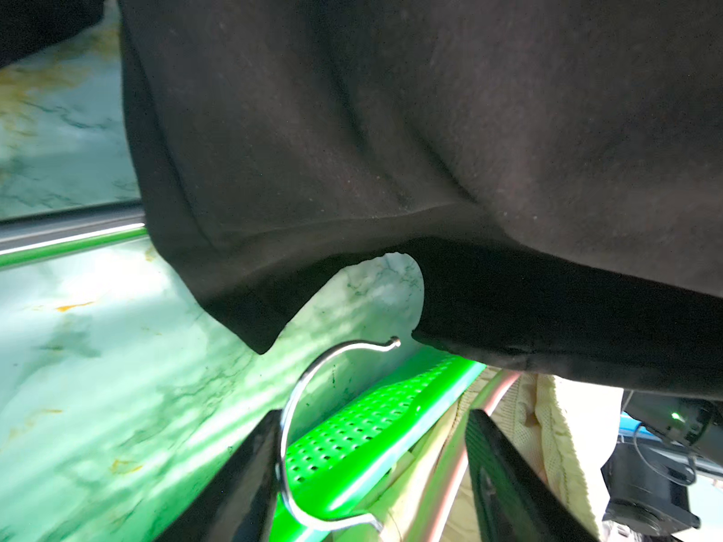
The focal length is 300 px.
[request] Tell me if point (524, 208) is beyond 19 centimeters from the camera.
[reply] no
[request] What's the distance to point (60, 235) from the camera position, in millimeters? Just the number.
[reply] 110
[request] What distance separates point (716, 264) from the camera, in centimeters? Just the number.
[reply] 7.4
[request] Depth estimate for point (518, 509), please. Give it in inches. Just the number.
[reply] 2.4
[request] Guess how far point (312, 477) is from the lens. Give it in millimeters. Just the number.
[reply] 119
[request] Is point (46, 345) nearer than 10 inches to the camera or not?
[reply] yes
